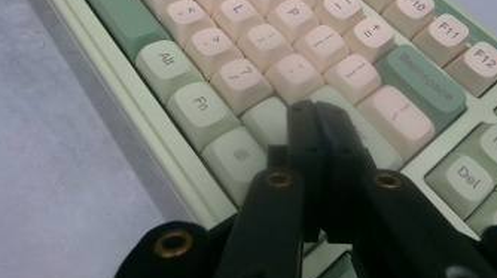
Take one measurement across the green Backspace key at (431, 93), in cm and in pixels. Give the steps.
Physical size ≈ 3.6 cm
Opposite edges: (389, 52), (456, 118)
Apparent size = sqrt((456 - 389)^2 + (118 - 52)^2) = 94 px
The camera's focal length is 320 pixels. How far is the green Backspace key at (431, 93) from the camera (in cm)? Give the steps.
Distance = focal length * physical size / apparent size = 320 * 3.6 / 94 = 12.3 cm
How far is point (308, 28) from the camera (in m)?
0.136
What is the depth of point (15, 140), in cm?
12.3
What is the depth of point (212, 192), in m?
0.104
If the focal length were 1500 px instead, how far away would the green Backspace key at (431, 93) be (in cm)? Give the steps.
Distance = focal length * physical size / apparent size = 1500 * 3.6 / 94 = 57.4 cm
